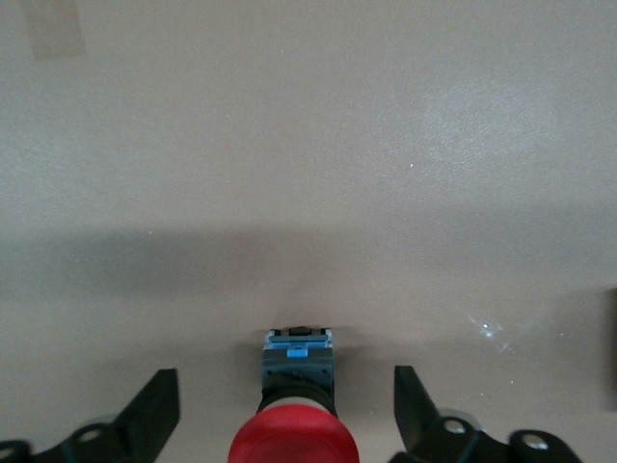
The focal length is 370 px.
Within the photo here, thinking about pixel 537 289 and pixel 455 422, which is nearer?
pixel 455 422

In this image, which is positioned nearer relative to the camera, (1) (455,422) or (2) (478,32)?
(1) (455,422)

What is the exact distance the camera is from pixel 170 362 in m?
0.180

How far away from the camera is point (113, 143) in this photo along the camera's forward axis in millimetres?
169

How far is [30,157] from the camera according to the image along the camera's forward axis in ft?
0.557

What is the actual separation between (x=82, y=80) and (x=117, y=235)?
0.071 m

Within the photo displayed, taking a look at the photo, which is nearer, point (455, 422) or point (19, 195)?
point (455, 422)

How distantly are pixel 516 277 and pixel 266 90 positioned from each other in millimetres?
146

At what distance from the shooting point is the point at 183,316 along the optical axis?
0.584 ft

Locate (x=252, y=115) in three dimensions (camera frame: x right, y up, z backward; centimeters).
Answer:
(-2.7, 5.4, -16.9)

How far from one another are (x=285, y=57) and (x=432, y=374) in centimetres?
16.4

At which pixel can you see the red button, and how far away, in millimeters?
[293,428], 107 millimeters

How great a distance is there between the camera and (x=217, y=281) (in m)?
0.176

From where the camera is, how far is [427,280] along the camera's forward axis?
177 millimetres

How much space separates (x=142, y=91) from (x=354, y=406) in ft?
0.587

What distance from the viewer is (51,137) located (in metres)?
0.169

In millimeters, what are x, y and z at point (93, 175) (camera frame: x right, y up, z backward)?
(-100, 28, -171)

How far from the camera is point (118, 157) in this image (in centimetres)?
17.0
